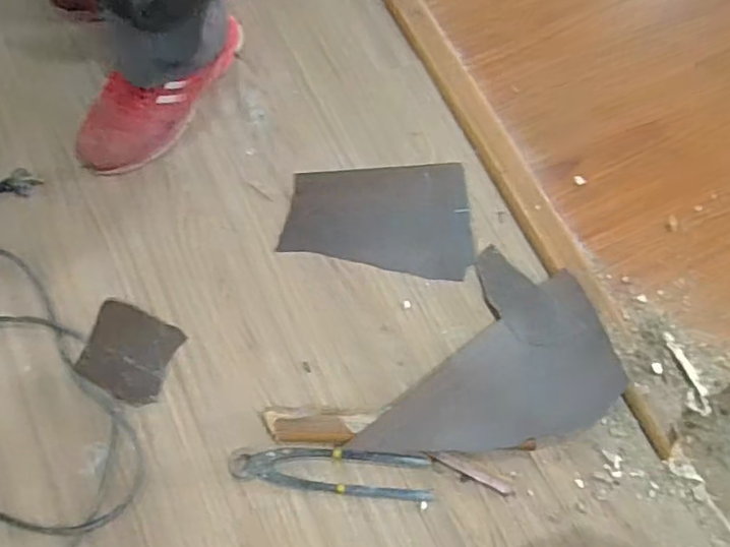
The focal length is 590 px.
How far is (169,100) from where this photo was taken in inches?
30.21

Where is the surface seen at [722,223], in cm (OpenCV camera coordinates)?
(46.9, -6.6, 77.6)

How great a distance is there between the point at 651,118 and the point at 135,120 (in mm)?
706

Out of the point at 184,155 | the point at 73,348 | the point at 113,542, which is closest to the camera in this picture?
the point at 113,542

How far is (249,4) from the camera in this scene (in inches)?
34.75

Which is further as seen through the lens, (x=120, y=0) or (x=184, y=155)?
(x=184, y=155)

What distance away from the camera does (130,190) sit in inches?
30.83

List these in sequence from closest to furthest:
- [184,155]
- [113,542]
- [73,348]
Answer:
[113,542] < [73,348] < [184,155]

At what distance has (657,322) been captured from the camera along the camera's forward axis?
728mm

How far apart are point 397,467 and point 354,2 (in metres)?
0.66

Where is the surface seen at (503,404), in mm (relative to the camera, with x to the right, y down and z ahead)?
(164, 155, 700)

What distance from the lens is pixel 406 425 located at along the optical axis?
682mm

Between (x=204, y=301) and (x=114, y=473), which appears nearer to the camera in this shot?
(x=114, y=473)

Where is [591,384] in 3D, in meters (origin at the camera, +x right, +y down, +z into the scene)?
(0.268, 0.132, 0.699)

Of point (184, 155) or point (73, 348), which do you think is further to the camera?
point (184, 155)

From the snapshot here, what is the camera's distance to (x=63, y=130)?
80.6 centimetres

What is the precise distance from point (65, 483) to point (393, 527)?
14.59 inches

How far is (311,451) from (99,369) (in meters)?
0.27

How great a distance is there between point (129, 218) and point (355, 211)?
29.3 centimetres

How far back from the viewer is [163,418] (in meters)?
0.69

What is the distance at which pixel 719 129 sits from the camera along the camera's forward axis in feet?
2.72

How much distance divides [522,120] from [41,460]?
74.0 centimetres

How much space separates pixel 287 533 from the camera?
656 mm
